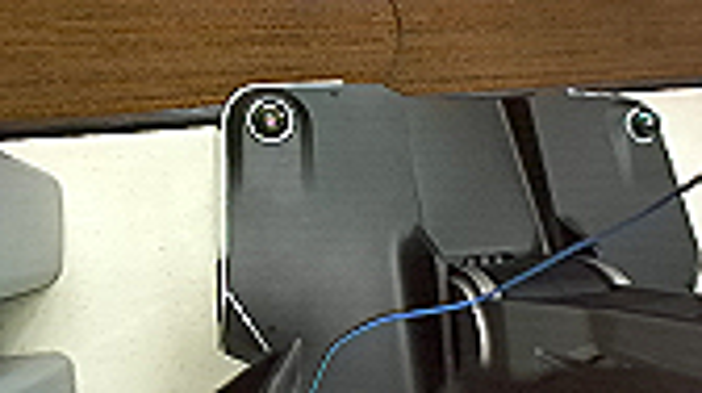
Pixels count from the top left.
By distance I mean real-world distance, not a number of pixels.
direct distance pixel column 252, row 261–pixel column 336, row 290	0.098 m
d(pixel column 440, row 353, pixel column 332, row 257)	0.155 m
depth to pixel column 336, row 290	0.424 m
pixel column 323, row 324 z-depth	0.411 m
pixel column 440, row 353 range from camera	0.402 m
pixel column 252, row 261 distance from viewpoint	0.421 m
